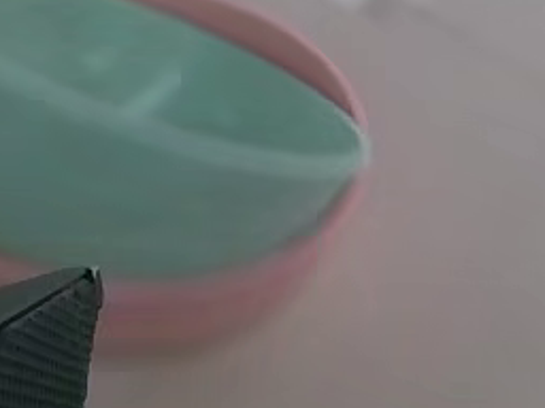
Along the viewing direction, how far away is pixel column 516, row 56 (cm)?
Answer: Depth: 41 cm.
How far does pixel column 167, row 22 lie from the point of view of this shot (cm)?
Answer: Its depth is about 29 cm.
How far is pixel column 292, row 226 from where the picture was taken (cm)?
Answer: Somewhere near 25 cm.
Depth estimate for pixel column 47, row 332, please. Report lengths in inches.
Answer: It's roughly 3 in from the lens.
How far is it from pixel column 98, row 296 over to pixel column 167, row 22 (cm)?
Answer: My estimate is 20 cm.
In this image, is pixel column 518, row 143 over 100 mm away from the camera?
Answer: yes
